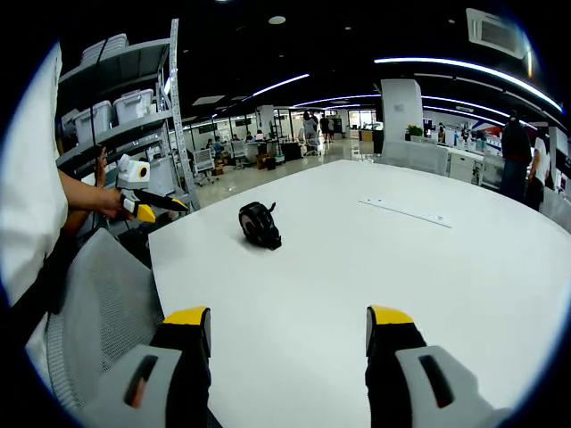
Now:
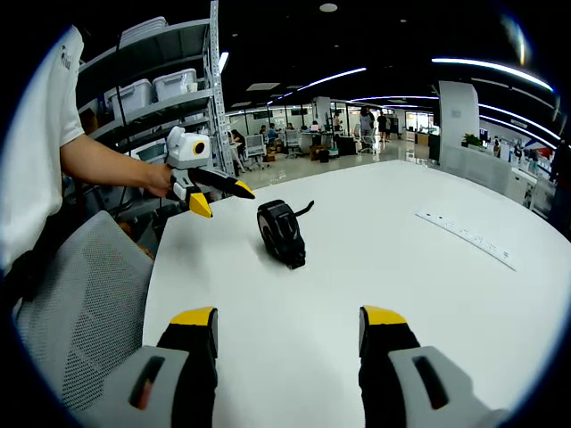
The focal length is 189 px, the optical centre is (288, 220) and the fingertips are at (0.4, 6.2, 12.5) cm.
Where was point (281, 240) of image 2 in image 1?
[262, 230]
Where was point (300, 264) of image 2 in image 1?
[278, 245]
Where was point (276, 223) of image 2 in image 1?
[257, 218]
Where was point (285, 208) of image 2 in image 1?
[261, 206]
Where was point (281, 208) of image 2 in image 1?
[258, 207]
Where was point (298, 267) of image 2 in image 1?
[277, 248]
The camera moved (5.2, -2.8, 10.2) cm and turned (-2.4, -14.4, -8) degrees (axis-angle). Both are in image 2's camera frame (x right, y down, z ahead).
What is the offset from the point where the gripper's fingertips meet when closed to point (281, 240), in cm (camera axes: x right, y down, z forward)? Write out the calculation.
Match in image 1: (262, 230)
Lens distortion: small
Without the rotation = (262, 230) rotated by (2.4, 14.4, 8) degrees = (309, 222)
Parallax in x = 309 - 281 = 28 px
Pixels from centre = 309 - 288 = 21 px
Depth = (focal length * move right - pixels from centre * move ahead) / parallax = (189 * 5.2 - 21 * 10.2) / 28 = (982.8 - 214.2) / 28 = 768.6 / 28 = 27.4 cm
Right of the camera = (x - centre x) * depth / focal length = (281 - 288) * 27.4 / 189 = -1.0 cm
Down from the camera = (y - centre y) * depth / focal length = (240 - 220) * 27.4 / 189 = 2.9 cm
From the fingertips = (right, down, depth) - fingertips = (-1.0, 2.9, 27.4) - (0.4, 6.2, 12.5) = (-1.4, -3.3, 14.9) cm
Between the fingers? no
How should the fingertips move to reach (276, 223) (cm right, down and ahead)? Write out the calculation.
Match in image 1: (257, 218)
Lens distortion: small
Without the rotation = (257, 218) rotated by (2.4, 14.4, 8) degrees = (306, 209)
Parallax in x = 306 - 276 = 30 px
Pixels from centre = 306 - 288 = 18 px
Depth = (focal length * move right - pixels from centre * move ahead) / parallax = (189 * 5.2 - 18 * 10.2) / 30 = (982.8 - 183.6) / 30 = 799.2 / 30 = 26.6 cm
Right of the camera = (x - centre x) * depth / focal length = (276 - 288) * 26.6 / 189 = -1.7 cm
Down from the camera = (y - centre y) * depth / focal length = (223 - 220) * 26.6 / 189 = 0.4 cm
From the fingertips = (right, down, depth) - fingertips = (-1.7, 0.4, 26.6) - (0.4, 6.2, 12.5) = (-2.1, -5.8, 14.1) cm
Between the fingers? no
